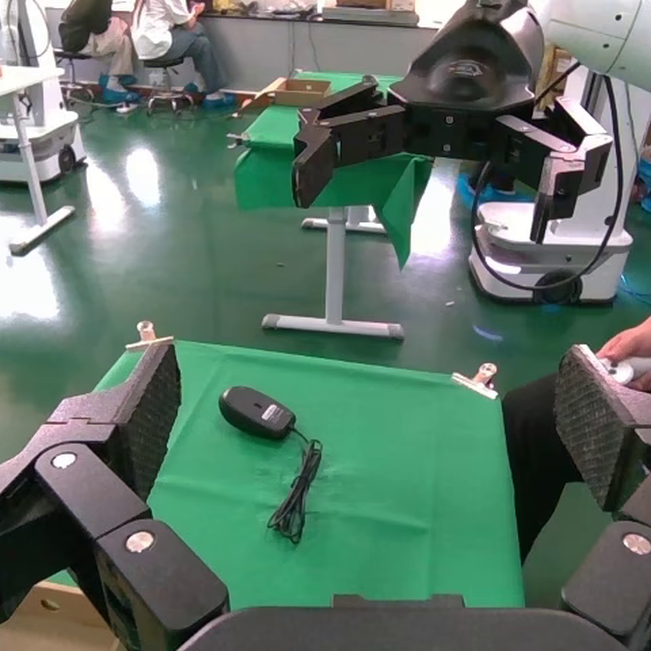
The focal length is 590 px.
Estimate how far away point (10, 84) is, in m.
2.789
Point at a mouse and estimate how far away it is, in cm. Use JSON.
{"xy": [257, 411], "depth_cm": 79.2}
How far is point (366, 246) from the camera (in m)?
3.112
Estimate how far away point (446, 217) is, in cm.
347.4
